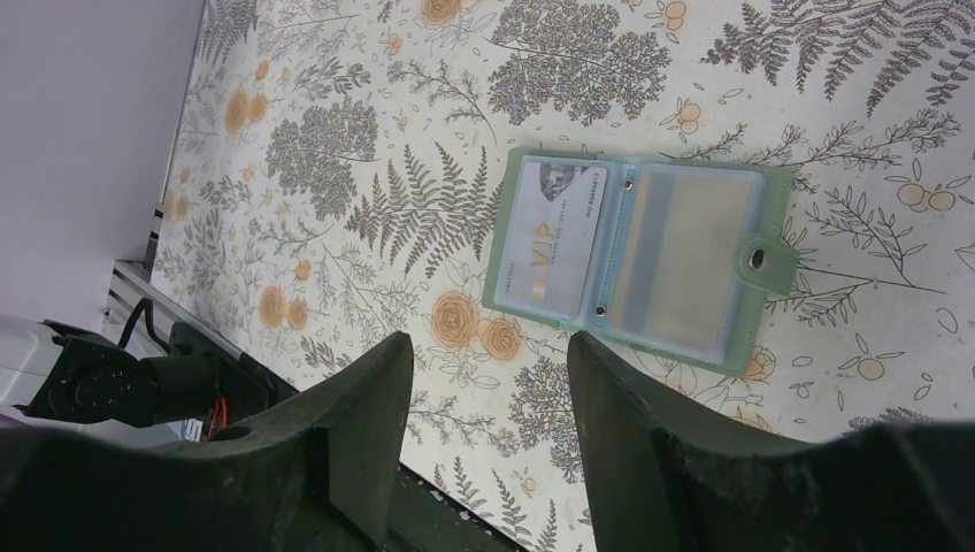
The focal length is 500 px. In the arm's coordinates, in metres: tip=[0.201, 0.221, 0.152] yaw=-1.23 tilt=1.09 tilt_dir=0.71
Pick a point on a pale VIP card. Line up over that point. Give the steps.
Pale VIP card: pixel (550, 238)
Going straight down, the gripper lands at: (638, 336)
Offset right in the image ≈ -0.050 m
Offset up in the image ≈ 0.058 m
Image right, in the arm's axes = (cos(yaw), sin(yaw)) = (cos(-1.23), sin(-1.23)) = (0.334, -0.942)
Image up, in the arm's axes = (-sin(yaw), cos(yaw)) = (0.942, 0.334)
Move = offset right · image right + offset up · image up = -0.050 · (0.334, -0.942) + 0.058 · (0.942, 0.334) = (0.038, 0.066) m
New position = tip + move = (0.201, 0.221) + (0.038, 0.066) = (0.239, 0.287) m
Length of the move = √(0.038² + 0.066²) = 0.076 m
Lined up already (within 0.02 m)? 0.076 ≥ 0.02, so no
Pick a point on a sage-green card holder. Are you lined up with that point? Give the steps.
Sage-green card holder: pixel (640, 258)
Going straight down, the gripper lands at: (638, 336)
Offset right in the image ≈ 0.003 m
Offset up in the image ≈ 0.041 m
Image right, in the arm's axes = (cos(yaw), sin(yaw)) = (cos(-1.23), sin(-1.23)) = (0.334, -0.942)
Image up, in the arm's axes = (-sin(yaw), cos(yaw)) = (0.942, 0.334)
Move = offset right · image right + offset up · image up = 0.003 · (0.334, -0.942) + 0.041 · (0.942, 0.334) = (0.040, 0.011) m
New position = tip + move = (0.201, 0.221) + (0.040, 0.011) = (0.241, 0.232) m
Length of the move = √(0.040² + 0.011²) = 0.041 m
Lined up (within 0.02 m)? 0.041 ≥ 0.02, so no
